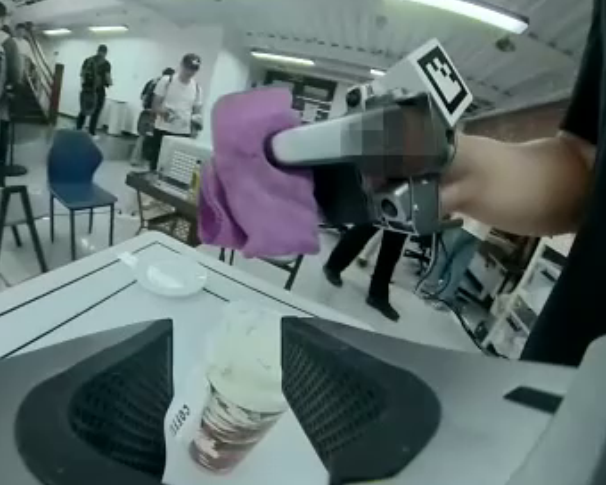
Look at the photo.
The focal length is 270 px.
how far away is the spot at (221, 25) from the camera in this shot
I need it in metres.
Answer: The depth of the spot at (221, 25) is 4.523 metres.
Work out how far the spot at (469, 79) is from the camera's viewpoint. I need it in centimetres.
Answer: The camera sees the spot at (469, 79) at a depth of 487.2 centimetres.
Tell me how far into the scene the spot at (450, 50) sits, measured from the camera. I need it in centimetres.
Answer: Looking through the camera, the spot at (450, 50) is about 403.9 centimetres away.
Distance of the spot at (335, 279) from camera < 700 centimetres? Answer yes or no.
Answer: Yes.
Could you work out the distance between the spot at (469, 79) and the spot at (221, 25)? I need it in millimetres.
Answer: The direct distance between the spot at (469, 79) and the spot at (221, 25) works out to 5492 millimetres.
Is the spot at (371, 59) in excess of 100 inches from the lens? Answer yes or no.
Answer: Yes.
